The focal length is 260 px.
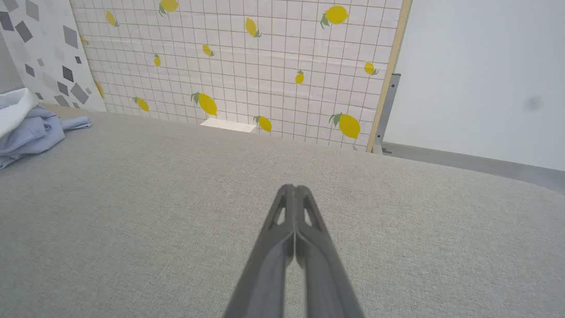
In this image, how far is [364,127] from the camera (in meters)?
0.947

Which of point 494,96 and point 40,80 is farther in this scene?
point 40,80

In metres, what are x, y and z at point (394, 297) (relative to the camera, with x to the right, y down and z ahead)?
(0.103, 0.128, 0.228)

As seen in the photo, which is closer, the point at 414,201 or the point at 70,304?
the point at 70,304

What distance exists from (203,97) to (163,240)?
88.7 centimetres

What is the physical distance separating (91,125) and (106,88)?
833 mm

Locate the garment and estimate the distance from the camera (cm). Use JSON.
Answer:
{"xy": [4, 127], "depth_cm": 35.3}

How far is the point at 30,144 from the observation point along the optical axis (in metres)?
0.397

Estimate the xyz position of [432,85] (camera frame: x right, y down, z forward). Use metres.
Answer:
(0.583, -0.285, 0.983)

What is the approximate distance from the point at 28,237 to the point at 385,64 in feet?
3.006

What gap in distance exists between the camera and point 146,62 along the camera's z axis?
105.2 centimetres

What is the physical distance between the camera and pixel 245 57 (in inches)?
36.74

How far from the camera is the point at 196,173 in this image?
1.225ft

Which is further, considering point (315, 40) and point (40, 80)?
point (40, 80)

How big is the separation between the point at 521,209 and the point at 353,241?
28.1cm

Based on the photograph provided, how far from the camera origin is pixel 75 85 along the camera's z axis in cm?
121.9

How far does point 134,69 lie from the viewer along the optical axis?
3.564ft

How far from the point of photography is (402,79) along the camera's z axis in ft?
3.292
